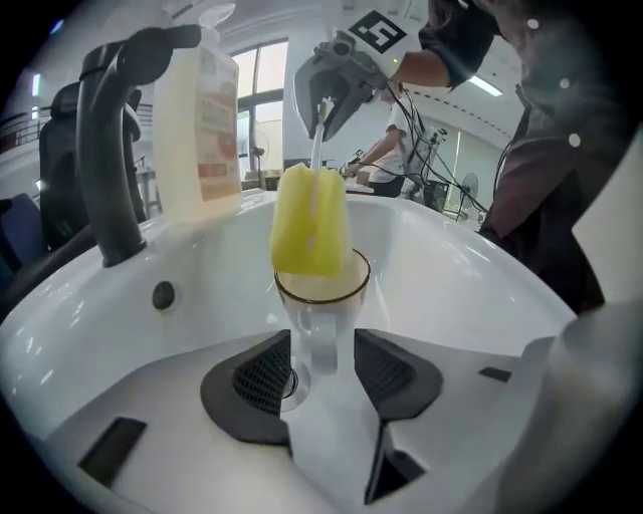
the spot at (201,325)-to-spot at (364,244) depth gap (metres) = 0.175
straight-line distance the spot at (364,244) to the spot at (268,196) (metres) = 0.224
the spot at (201,325) to the spot at (431,311) dist (metres) = 0.207
the spot at (333,133) depth (metres) = 0.152
